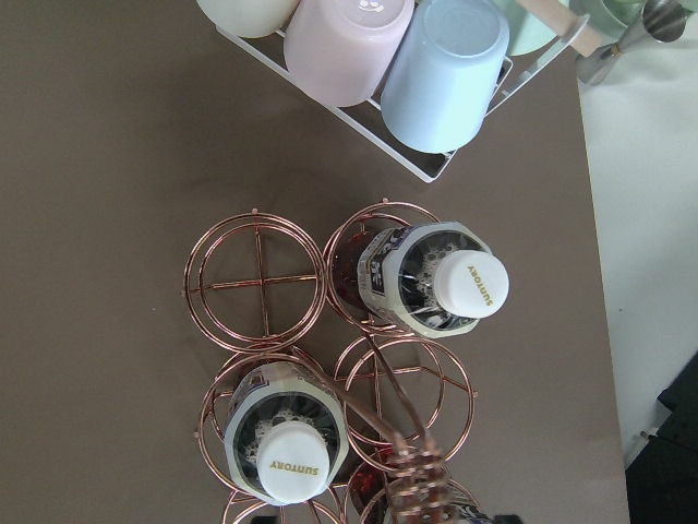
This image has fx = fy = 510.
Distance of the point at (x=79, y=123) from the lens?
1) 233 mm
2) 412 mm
2)
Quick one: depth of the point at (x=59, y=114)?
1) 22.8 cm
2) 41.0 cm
2)
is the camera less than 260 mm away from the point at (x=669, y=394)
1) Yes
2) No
2)
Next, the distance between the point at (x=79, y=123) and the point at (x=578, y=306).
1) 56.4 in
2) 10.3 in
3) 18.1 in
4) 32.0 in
3)
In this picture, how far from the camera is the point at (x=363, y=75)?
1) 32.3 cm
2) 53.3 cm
1)
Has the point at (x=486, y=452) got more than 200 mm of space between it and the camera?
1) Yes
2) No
1)
